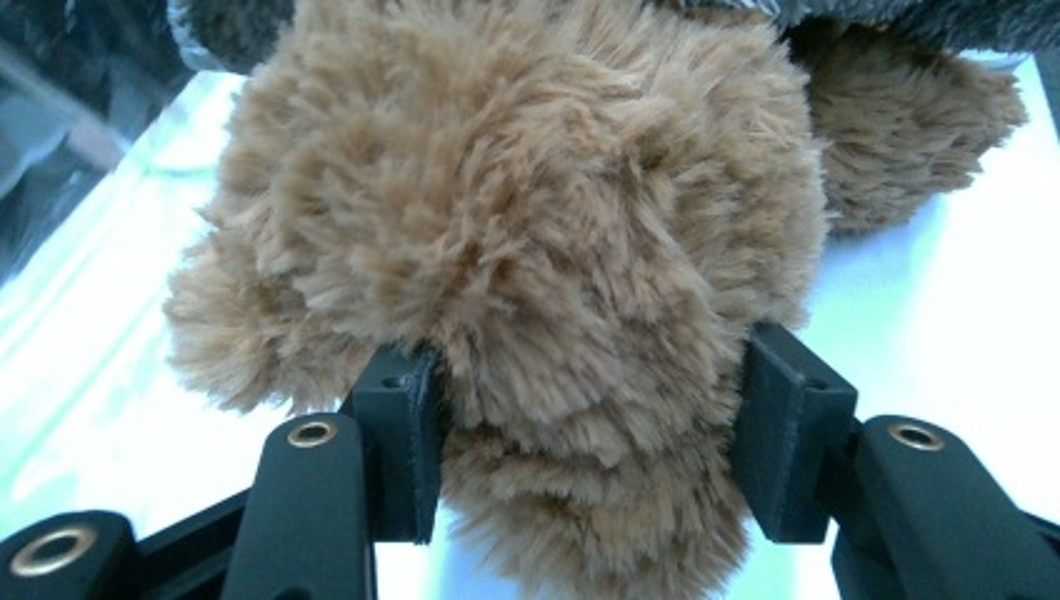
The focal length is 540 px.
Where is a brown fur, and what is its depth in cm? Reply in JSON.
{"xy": [526, 226], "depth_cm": 7.7}
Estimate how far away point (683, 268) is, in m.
0.079
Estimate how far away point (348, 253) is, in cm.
8.4
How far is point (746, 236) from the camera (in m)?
0.085
